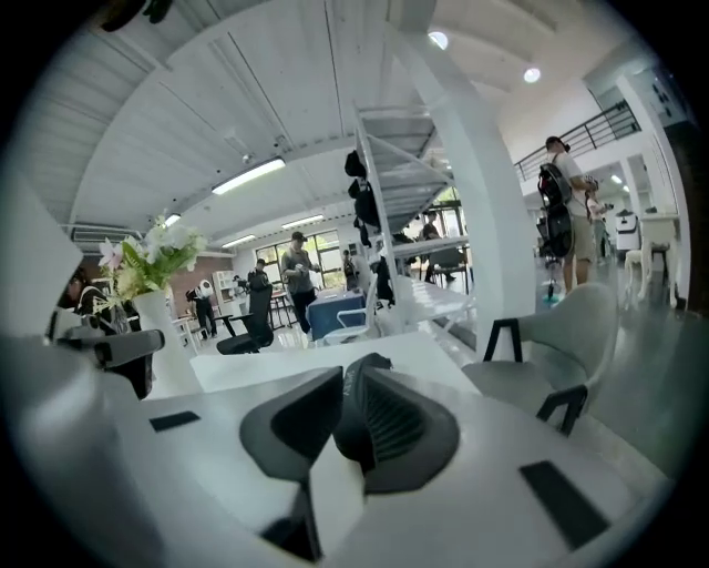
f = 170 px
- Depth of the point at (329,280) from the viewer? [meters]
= 4.80
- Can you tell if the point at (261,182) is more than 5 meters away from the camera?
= no
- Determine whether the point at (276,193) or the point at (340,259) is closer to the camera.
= point at (276,193)
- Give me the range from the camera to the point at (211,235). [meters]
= 3.87
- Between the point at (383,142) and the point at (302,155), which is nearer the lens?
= point at (383,142)
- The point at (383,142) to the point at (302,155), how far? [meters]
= 1.99
